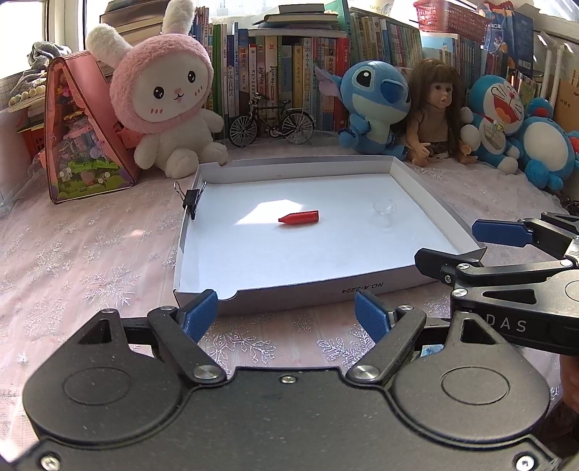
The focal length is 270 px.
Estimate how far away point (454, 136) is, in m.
0.496
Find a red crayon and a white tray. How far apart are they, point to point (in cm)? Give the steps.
Red crayon: at (300, 218), depth ≈ 29.9 cm
White tray: at (289, 294), depth ≈ 19.8 cm
Difference in the image plane ≈ 6.1 cm
Depth difference = 29.9 − 19.8 = 10.1 cm
Total distance = √(difference in the image plane² + depth difference²) = √(6.1² + 10.1²) = 11.8 cm
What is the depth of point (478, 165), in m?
0.495
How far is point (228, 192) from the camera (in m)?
0.353
